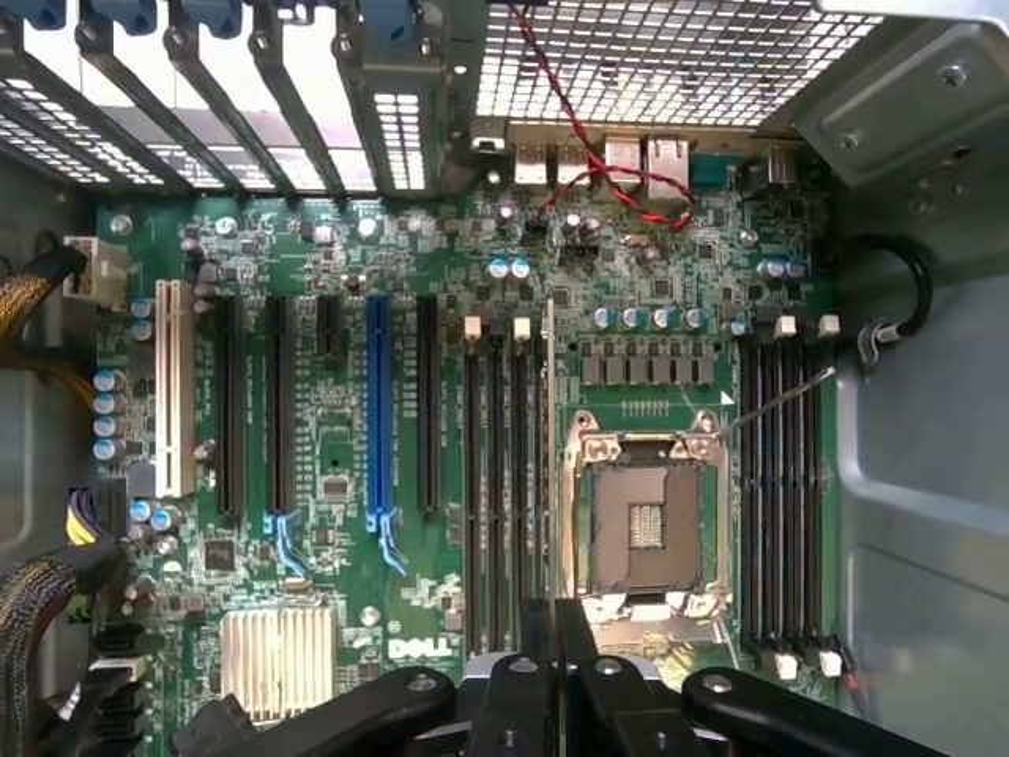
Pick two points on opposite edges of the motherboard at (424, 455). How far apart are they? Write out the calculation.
True size: about 31.5 cm
Edge pixels: (108, 480), (831, 423)
Apparent size = sqrt((831 - 108)^2 + (480 - 423)^2) = 725 px
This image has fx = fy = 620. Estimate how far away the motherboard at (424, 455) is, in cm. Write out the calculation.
Depth = focal length * true size / apparent size = 620 * 31.5 / 725 = 26.9 cm
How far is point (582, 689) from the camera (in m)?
0.10
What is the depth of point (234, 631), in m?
0.25
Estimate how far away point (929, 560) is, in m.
0.23
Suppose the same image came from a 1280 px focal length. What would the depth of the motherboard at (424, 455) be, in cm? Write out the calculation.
Depth = focal length * true size / apparent size = 1280 * 31.5 / 725 = 55.6 cm
